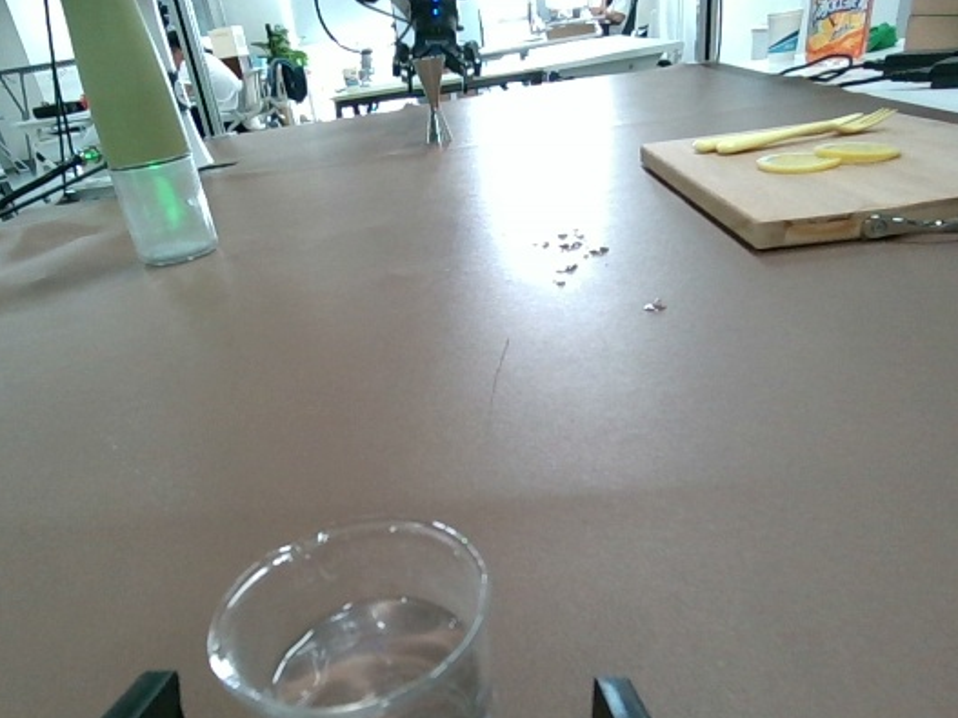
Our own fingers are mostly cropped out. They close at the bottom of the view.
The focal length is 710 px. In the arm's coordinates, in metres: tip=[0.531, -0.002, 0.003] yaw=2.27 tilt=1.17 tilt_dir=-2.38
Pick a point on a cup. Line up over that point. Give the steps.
Cup: at (351, 635)
Where the gripper would land: (395, 698)
Offset right in the image ≈ -0.013 m
Offset up in the image ≈ 0.024 m
Image right, in the arm's axes = (cos(yaw), sin(yaw)) = (cos(2.27), sin(2.27)) = (-0.644, 0.765)
Image up, in the arm's axes = (-sin(yaw), cos(yaw)) = (-0.765, -0.644)
Move = offset right * image right + offset up * image up = -0.013 * (-0.644, 0.765) + 0.024 * (-0.765, -0.644) = (-0.010, -0.025) m
Target = tip + move = (0.531, -0.002) + (-0.010, -0.025) = (0.521, -0.027) m
Distance to move = sqrt((-0.010)^2 + (-0.025)^2) = 0.027 m
Lined up before the move (within 0.02 m)? 0.027 >= 0.02, so no
